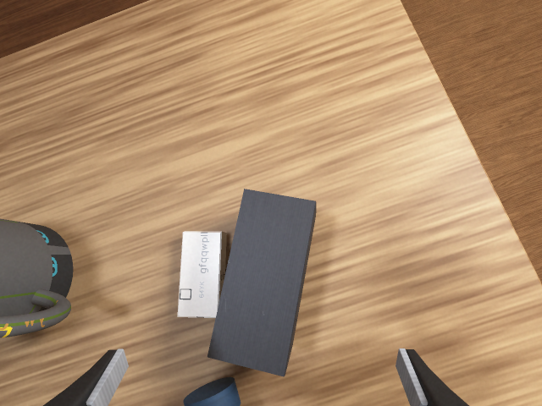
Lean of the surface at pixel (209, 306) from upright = 90°
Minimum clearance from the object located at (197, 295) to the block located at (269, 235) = 0.9cm
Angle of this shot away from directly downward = 13°
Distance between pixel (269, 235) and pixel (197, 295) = 7.5cm
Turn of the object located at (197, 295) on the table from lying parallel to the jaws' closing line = 89°
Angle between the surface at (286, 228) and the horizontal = 0°
